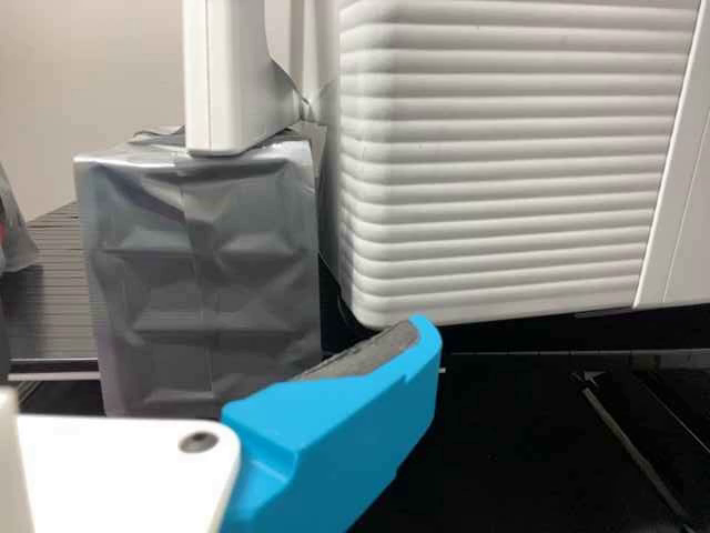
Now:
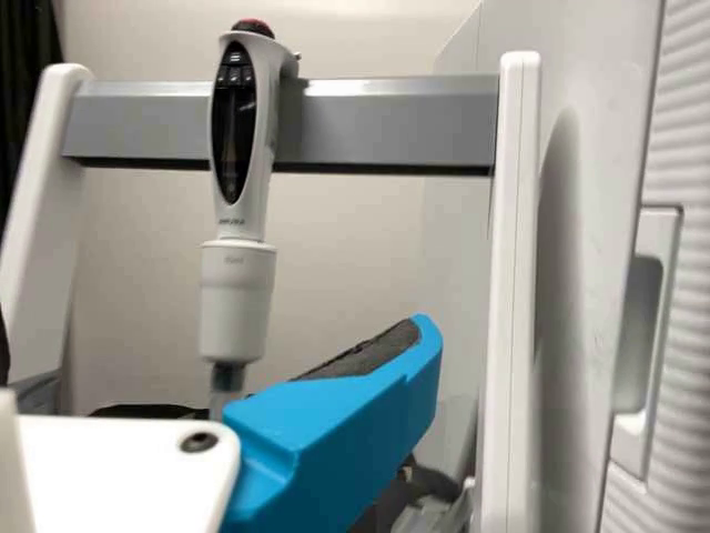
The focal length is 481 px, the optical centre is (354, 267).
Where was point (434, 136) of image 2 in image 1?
out of view
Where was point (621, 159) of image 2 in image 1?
out of view
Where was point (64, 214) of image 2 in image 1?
out of view
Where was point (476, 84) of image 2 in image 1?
out of view
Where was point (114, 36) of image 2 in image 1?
out of view
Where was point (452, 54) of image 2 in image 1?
out of view
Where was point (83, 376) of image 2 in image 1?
out of view
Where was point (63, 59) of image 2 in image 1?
out of view
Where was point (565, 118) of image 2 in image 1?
out of view
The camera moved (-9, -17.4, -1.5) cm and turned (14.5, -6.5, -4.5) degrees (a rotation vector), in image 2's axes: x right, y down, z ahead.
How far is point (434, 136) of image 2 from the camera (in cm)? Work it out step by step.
In image 1: out of view, so can't triangulate
Depth by eye ≈ 24.7 cm
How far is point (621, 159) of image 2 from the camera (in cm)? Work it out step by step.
In image 1: out of view, so can't triangulate
Depth by eye ≈ 21.2 cm
